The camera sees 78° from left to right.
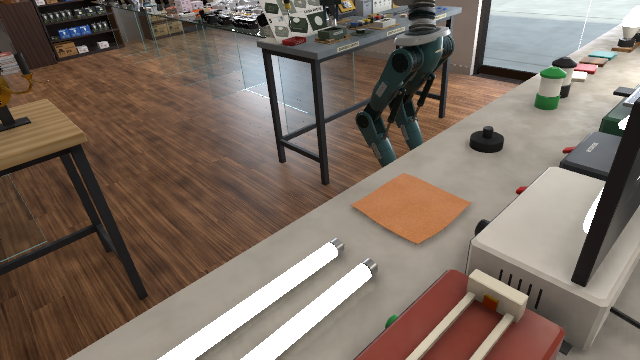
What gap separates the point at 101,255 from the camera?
2004 mm

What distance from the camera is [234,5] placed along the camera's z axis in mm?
3831

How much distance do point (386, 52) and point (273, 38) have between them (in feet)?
8.321

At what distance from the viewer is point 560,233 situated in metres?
0.517

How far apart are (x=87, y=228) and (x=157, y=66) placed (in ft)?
12.418

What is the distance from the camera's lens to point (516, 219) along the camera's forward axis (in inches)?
21.56

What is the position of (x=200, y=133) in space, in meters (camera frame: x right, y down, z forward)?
(-0.968, -0.376, 3.203)

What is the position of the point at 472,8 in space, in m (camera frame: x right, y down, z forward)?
(1.384, -1.556, 3.589)

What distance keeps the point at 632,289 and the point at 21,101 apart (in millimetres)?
5380

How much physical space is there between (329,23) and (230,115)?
1.661 meters

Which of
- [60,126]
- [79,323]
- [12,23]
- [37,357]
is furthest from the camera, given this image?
[12,23]

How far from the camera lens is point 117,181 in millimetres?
2640

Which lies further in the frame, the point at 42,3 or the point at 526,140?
the point at 42,3

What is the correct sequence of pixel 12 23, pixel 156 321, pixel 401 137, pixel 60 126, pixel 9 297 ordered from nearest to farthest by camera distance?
pixel 156 321
pixel 60 126
pixel 9 297
pixel 401 137
pixel 12 23

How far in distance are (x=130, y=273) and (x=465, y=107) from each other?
2.709m

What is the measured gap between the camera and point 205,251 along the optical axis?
1966mm

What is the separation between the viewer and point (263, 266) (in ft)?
2.068

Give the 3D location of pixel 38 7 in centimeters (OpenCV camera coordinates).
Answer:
(-406.6, -249.1, 571.4)

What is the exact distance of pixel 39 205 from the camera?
2.460 meters

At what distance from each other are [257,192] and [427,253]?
184.5cm

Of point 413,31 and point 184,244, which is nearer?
point 413,31

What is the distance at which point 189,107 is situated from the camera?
3740 mm

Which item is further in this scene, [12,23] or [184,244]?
[12,23]
